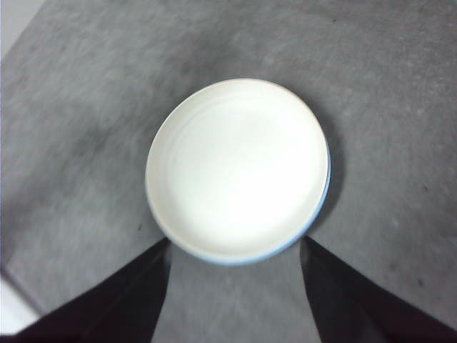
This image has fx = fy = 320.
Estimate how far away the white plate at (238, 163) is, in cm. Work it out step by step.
Real size ≈ 20.2 cm
Opposite edges: (151, 208), (322, 135)
Apparent size = √((322 - 151)² + (208 - 135)²) = 186 px
Distance = focal length × real size / apparent size = 320 × 20.2 / 186 = 34.8 cm
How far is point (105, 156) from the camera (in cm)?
45.0
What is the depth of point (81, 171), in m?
0.455
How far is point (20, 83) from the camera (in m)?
0.573
